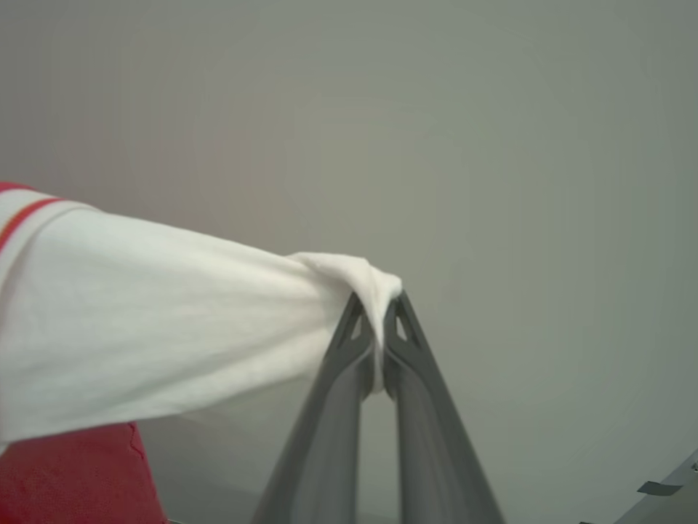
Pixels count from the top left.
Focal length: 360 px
> Which is closer: the spot at pixel x=606, y=36, the spot at pixel x=674, y=288?
The spot at pixel x=606, y=36.
> More than 40 cm between the camera and the spot at pixel x=544, y=279? Answer yes or no.
No.
> Say how far the spot at pixel x=109, y=159 is from the spot at pixel x=584, y=356. Use cm. No need to be exact.
Roughly 38 cm.
> Am I right that the spot at pixel x=94, y=97 is closer to the camera than the spot at pixel x=584, y=356, or not? Answer yes or no.
Yes.
> quick q: the spot at pixel x=636, y=300 under 59 cm from the cam? Answer yes or no.
Yes.
> For this image, determine the depth of the spot at pixel x=109, y=159. Use cm. No need to be exact.
Roughly 24 cm.
